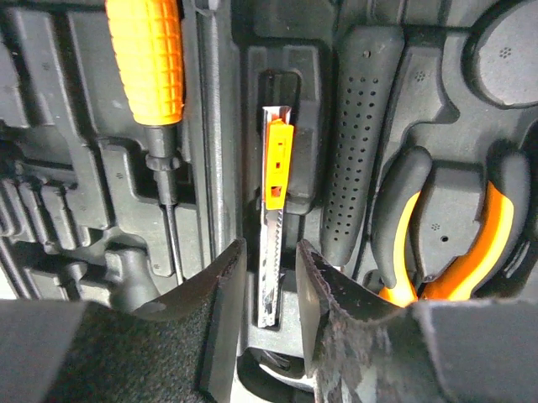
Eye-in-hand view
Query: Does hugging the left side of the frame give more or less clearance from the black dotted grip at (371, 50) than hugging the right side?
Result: more
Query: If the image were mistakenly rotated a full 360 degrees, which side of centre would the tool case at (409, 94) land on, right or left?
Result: right
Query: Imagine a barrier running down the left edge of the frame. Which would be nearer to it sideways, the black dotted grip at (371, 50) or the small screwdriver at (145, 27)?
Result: the small screwdriver
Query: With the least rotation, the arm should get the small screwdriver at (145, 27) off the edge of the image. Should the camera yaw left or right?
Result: right
